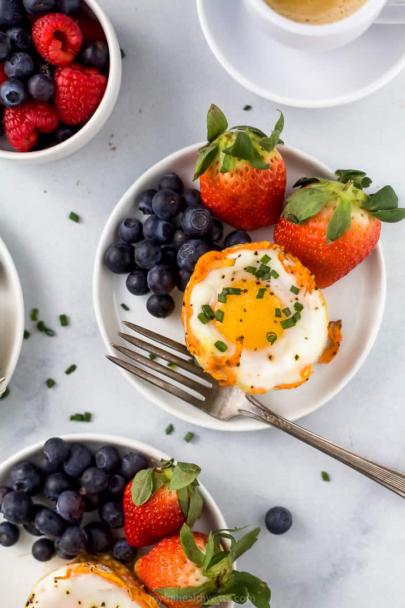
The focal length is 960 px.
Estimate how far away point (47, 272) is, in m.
0.525
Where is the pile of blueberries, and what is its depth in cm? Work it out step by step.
Position in the image: (166, 242)
Endpoints: (133, 293), (199, 191)
Span in the image = sqrt((199 - 133)^2 + (293 - 191)^2) = 121 px
Real span ≈ 6.2 cm
Distance from the camera = focal length * real span / span in the image = 960 * 6.2 / 121 = 49.2 cm
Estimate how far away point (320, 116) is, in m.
0.511
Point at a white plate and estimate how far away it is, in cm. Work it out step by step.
Position in the image: (336, 297)
Endpoints: (96, 260), (370, 343)
Span in the image = sqrt((370 - 96)^2 + (343 - 260)^2) = 286 px
Real span ≈ 14.9 cm
Distance from the camera = focal length * real span / span in the image = 960 * 14.9 / 286 = 50.0 cm
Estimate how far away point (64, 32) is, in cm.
47.7
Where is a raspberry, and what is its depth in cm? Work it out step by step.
Position in the image: (77, 92)
Endpoints: (68, 124), (85, 67)
Span in the image = sqrt((85 - 68)^2 + (124 - 67)^2) = 59 px
Real span ≈ 3.0 cm
Distance from the camera = focal length * real span / span in the image = 960 * 3.0 / 59 = 48.8 cm
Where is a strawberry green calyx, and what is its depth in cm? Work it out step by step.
Position in the image: (235, 143)
Endpoints: (199, 151), (279, 137)
Span in the image = sqrt((279 - 199)^2 + (151 - 137)^2) = 81 px
Real span ≈ 3.8 cm
Distance from the camera = focal length * real span / span in the image = 960 * 3.8 / 81 = 45.0 cm
